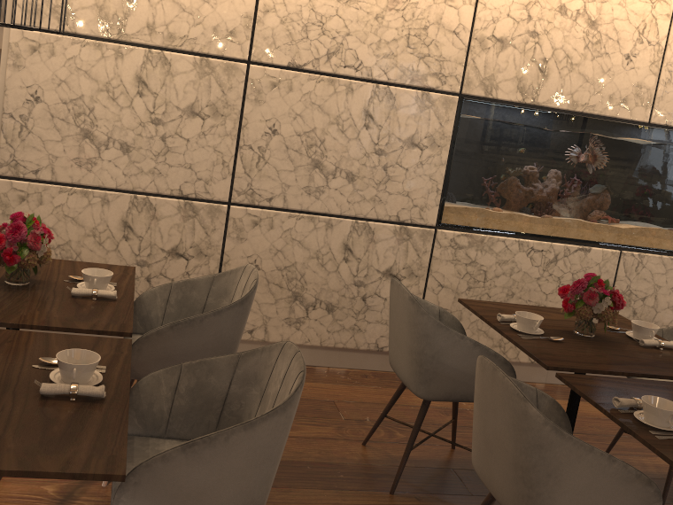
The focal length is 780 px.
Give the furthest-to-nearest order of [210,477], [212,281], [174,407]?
[212,281], [174,407], [210,477]

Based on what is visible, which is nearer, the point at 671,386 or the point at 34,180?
the point at 671,386

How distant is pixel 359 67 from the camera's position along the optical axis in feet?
14.3

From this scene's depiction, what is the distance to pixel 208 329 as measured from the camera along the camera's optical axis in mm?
2997

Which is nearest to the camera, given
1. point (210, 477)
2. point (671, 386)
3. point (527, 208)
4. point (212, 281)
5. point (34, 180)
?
point (210, 477)

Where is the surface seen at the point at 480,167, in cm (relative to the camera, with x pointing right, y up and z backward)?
(85, 51, -469)

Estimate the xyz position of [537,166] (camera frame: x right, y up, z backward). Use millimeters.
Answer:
(1213, 524, -4778)

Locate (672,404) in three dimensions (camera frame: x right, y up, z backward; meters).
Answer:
(1.12, -0.50, -2.71)

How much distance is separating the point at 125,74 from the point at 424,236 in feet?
6.40

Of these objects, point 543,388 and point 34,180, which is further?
point 543,388

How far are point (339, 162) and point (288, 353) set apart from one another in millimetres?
2226

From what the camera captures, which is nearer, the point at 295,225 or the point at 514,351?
the point at 295,225

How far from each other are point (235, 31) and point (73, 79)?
896 millimetres

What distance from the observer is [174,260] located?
437 centimetres

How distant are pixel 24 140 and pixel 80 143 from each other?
29cm

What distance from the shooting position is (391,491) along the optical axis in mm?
3404

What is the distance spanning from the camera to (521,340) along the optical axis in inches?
134

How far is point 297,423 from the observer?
3.92 meters

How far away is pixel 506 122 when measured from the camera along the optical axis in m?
4.66

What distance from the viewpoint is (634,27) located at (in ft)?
15.4

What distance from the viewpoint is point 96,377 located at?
226 cm

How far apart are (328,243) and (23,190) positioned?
5.60 ft

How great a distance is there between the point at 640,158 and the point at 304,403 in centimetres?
258
